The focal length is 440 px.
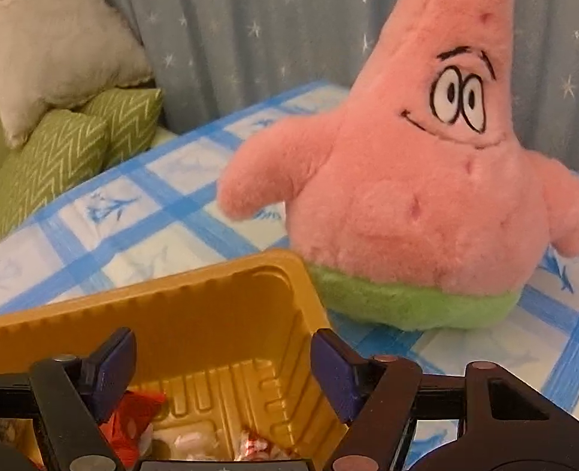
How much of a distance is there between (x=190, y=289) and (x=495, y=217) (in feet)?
0.563

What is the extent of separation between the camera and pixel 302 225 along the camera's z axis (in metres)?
0.256

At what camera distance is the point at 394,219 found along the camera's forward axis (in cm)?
21.6

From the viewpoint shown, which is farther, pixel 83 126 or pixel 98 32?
pixel 98 32

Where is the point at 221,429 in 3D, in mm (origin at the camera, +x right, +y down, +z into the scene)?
(-37, 115, 246)

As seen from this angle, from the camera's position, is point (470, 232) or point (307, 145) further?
point (307, 145)

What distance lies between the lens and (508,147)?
0.741ft

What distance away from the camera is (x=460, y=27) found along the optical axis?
0.685 feet

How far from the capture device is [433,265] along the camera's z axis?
216 millimetres

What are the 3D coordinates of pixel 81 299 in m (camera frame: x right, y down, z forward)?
(-0.124, 0.039, 0.247)

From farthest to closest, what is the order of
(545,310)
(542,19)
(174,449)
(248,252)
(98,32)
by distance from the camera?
(98,32) → (542,19) → (248,252) → (545,310) → (174,449)

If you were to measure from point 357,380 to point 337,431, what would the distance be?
0.280ft

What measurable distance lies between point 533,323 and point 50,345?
1.080 ft

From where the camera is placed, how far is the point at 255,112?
57.6cm

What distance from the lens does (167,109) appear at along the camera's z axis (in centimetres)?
110.7

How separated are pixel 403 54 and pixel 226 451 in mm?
240

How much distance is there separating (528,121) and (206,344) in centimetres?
51.6

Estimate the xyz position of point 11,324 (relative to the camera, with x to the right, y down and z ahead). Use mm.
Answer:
(-169, 56, 234)

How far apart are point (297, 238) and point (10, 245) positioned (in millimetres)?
320

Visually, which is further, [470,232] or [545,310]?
[545,310]

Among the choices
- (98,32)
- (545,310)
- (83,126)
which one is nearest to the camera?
(545,310)

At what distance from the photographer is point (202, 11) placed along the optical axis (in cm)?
81.8

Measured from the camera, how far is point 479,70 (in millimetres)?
219
